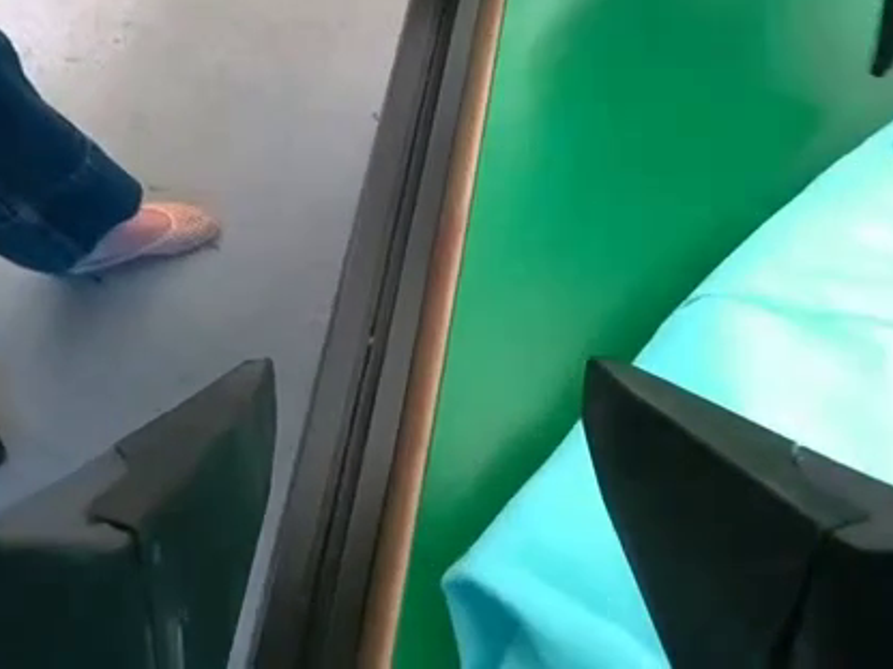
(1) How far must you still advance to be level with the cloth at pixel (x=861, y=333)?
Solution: 2.8 cm
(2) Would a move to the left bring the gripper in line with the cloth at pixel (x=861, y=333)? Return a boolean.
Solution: false
